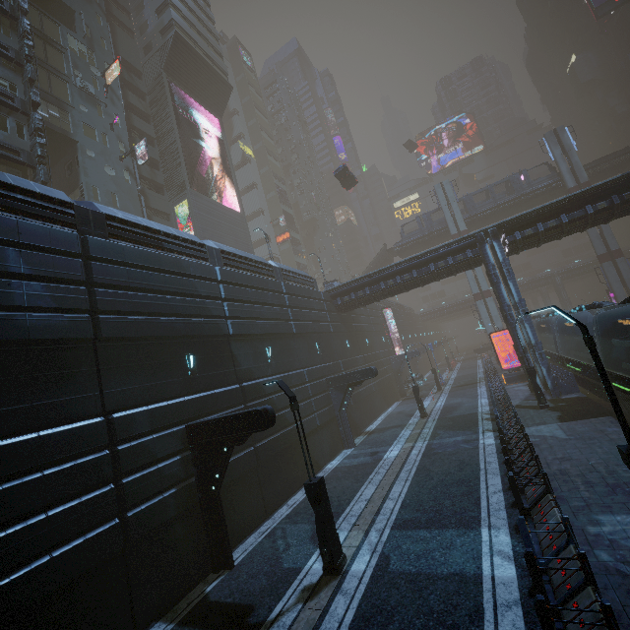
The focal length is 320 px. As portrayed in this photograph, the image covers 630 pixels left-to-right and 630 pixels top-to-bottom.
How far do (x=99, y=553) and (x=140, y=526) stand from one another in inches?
44.4

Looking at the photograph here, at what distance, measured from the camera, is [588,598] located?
543 cm

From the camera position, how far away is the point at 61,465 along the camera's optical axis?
8.15 m

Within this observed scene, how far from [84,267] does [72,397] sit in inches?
162

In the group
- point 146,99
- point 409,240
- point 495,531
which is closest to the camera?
point 495,531

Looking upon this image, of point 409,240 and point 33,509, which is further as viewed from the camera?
point 409,240

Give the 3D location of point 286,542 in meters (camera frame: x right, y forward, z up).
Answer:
(-1.01, 11.33, -8.20)

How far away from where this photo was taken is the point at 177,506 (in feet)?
34.0

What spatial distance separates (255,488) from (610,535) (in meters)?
11.8

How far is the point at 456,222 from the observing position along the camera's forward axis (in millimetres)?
44844

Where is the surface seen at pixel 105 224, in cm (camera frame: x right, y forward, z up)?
(-779, 1173, 335)

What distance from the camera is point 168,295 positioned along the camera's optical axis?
12945mm

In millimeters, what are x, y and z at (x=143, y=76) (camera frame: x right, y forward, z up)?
(-20228, 37094, 28110)

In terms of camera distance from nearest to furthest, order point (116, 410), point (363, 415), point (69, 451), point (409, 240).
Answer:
1. point (69, 451)
2. point (116, 410)
3. point (363, 415)
4. point (409, 240)

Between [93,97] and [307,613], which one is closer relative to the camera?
[307,613]

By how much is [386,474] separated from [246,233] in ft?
109

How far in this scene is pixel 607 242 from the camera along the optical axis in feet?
123

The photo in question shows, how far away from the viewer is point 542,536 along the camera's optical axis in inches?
300

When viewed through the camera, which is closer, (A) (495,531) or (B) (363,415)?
(A) (495,531)

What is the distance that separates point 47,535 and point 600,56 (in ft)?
379

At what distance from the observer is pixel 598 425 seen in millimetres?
14242

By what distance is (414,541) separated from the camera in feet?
30.9

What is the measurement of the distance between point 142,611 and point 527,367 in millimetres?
21278
